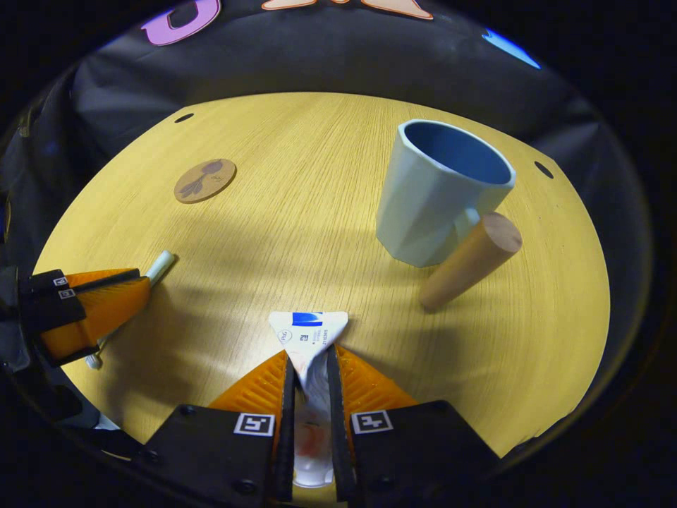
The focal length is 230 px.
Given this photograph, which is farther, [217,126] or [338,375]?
[217,126]

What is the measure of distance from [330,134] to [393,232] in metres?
0.222

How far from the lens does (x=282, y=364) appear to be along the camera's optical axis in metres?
0.113

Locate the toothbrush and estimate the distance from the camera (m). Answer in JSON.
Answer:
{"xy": [160, 266], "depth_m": 0.164}

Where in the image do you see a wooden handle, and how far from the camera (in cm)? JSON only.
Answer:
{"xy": [471, 263], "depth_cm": 9.0}

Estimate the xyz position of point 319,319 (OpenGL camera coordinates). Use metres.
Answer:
(-0.011, -0.047, -0.138)

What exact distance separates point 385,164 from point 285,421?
28.7 centimetres

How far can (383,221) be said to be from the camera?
0.175 metres

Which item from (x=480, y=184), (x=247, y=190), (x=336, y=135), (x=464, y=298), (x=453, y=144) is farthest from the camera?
(x=336, y=135)

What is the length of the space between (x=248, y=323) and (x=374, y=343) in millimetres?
96

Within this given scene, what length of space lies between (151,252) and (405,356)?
26.7 cm

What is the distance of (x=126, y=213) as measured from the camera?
210 mm

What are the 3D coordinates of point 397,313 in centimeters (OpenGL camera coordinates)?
(4.6, -5.1, -16.3)

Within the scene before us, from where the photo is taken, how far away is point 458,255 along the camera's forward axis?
0.337ft

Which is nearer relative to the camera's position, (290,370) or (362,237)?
(290,370)

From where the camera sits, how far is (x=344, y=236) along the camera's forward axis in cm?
19.7

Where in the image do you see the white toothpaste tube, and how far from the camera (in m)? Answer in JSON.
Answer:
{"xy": [307, 330], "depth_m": 0.132}

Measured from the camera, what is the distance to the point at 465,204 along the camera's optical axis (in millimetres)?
105

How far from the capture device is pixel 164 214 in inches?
8.15

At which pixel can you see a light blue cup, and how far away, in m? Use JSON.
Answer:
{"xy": [437, 194], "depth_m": 0.109}

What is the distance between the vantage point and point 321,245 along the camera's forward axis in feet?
0.631
